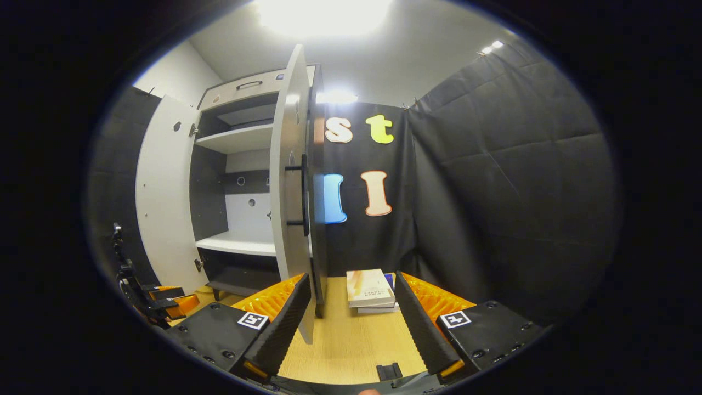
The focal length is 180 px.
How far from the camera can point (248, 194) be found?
766 mm

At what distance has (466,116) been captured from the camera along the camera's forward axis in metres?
0.656

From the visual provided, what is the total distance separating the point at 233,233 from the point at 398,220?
1028 millimetres

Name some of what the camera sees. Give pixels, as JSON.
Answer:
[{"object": "table", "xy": [345, 346]}]

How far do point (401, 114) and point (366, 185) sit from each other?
0.804 metres

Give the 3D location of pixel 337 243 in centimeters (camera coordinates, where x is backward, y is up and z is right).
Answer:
(-105.5, -29.4, -8.3)

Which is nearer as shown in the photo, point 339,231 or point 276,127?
point 276,127

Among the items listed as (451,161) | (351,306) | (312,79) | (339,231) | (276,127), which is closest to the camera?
(276,127)

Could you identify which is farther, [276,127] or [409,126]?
[409,126]

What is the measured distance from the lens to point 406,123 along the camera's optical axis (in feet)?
4.109

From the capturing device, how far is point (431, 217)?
1016 mm

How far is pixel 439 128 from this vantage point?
89.8 centimetres

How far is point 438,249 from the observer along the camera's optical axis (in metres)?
0.935

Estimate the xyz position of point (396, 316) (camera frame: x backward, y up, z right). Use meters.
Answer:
(-0.579, -0.562, 0.197)

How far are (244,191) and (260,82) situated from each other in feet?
1.931

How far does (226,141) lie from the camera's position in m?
0.557

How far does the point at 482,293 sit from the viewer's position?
560 mm

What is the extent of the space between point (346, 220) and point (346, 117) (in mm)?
849
